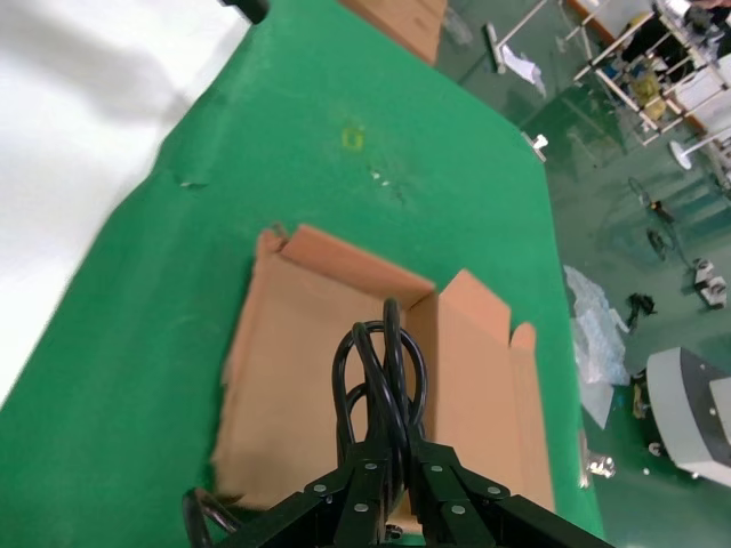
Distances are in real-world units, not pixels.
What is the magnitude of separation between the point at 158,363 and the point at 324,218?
250mm

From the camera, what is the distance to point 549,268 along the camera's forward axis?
766 millimetres

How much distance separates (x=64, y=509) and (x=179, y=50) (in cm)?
48.2

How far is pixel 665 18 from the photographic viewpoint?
329.7 centimetres

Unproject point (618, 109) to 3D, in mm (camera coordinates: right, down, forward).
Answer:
(2376, -1593, 4204)

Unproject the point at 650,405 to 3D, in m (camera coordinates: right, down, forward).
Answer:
(1.294, 0.592, 2.029)

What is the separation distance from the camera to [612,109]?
4.12 meters

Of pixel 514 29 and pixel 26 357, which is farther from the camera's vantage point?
pixel 514 29

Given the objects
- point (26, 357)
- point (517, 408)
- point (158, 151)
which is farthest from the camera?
point (517, 408)

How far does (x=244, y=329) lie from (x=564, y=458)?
45.1cm

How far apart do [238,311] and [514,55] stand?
3.60 meters

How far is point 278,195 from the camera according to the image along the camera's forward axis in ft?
1.67

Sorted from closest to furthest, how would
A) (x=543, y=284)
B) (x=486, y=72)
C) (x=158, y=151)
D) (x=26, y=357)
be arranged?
(x=26, y=357), (x=158, y=151), (x=543, y=284), (x=486, y=72)

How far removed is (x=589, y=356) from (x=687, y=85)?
361.5cm

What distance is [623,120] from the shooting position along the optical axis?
4111 mm

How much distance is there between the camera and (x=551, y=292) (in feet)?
2.41

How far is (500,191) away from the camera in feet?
2.58

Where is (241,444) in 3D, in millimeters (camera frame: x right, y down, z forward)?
(-104, 139, 368)

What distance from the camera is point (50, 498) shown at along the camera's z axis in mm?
291

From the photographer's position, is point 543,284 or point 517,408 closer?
point 517,408

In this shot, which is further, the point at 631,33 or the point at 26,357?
the point at 631,33

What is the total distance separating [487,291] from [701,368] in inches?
82.84

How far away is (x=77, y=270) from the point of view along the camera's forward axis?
0.36m
